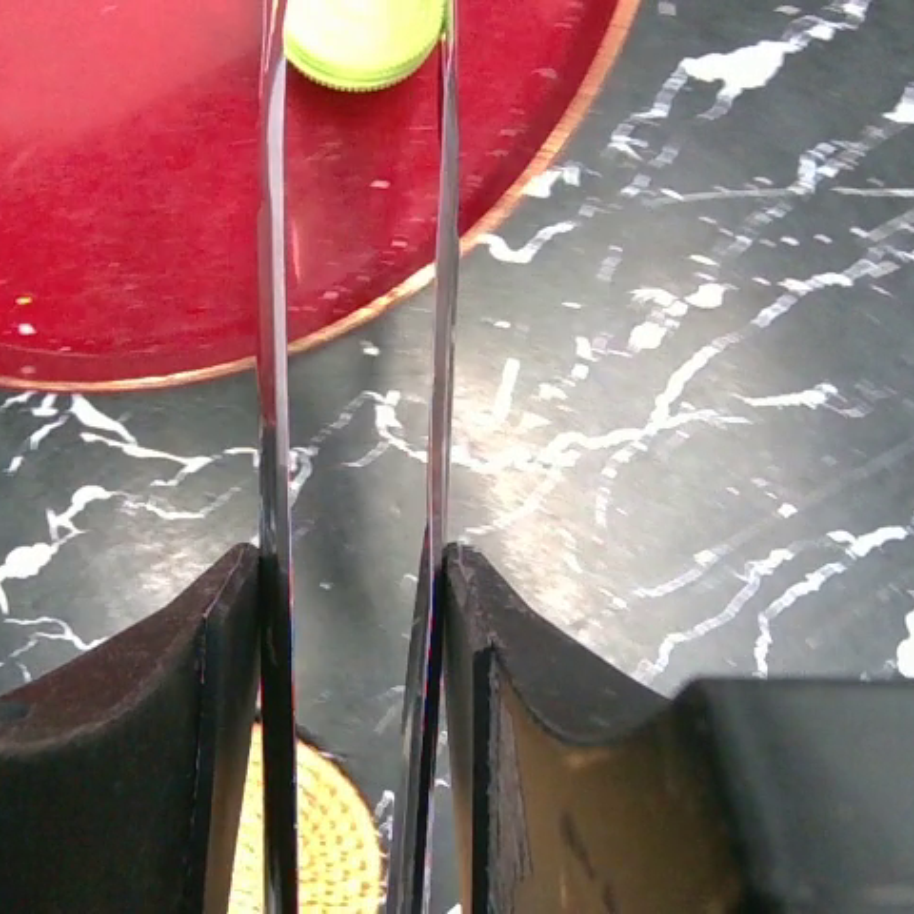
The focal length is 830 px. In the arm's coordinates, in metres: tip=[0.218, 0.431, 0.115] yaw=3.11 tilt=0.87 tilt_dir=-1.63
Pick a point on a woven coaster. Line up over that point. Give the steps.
Woven coaster: at (341, 855)
Going straight down, the gripper lands at: (354, 524)
Offset right in the image ≈ -0.005 m
Offset up in the image ≈ -0.097 m
Image right, in the arm's axes = (cos(yaw), sin(yaw)) = (cos(3.11), sin(3.11)) = (-1.000, 0.032)
Image up, in the arm's axes = (-sin(yaw), cos(yaw)) = (-0.032, -1.000)
Move = offset right × image right + offset up × image up = -0.005 × (-1.000, 0.032) + (-0.097) × (-0.032, -1.000) = (0.008, 0.097) m
Goal = tip + move = (0.218, 0.431) + (0.008, 0.097) = (0.226, 0.528) m
Length of the move = √(0.008² + 0.097²) = 0.097 m
Lined up before moving (within 0.02 m)? 0.097 ≥ 0.02, so no
